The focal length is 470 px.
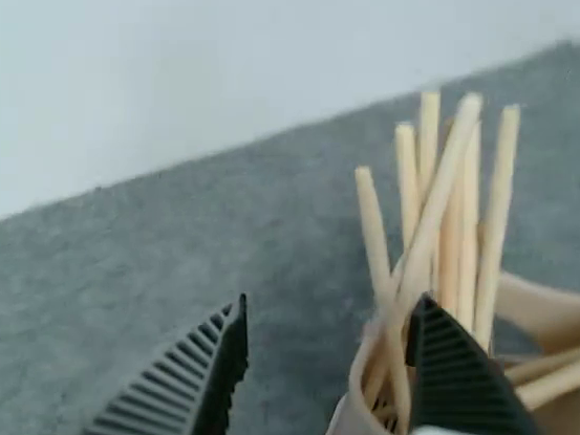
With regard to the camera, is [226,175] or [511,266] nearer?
[511,266]

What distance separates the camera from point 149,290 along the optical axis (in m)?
0.33

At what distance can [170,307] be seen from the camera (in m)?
0.33

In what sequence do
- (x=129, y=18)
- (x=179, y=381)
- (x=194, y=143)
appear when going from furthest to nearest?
(x=194, y=143)
(x=129, y=18)
(x=179, y=381)

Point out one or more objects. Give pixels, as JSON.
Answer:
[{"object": "chopsticks", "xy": [445, 215]}]

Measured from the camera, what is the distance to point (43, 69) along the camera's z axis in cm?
30.5

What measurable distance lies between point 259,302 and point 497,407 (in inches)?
10.05

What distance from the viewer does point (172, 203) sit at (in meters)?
0.39

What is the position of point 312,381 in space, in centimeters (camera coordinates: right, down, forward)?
(1.4, 10.3, 29.6)

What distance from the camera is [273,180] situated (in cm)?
40.9

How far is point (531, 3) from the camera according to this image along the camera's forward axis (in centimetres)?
50.1

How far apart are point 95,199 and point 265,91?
16.8cm

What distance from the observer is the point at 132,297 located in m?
0.33

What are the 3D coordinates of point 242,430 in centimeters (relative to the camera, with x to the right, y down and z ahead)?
(-2.8, 12.4, 27.6)

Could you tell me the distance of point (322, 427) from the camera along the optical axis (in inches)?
10.99

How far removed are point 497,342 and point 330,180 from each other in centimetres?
18.1

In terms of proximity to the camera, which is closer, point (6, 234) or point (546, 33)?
point (6, 234)

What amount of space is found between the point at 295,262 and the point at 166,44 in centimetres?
18.1
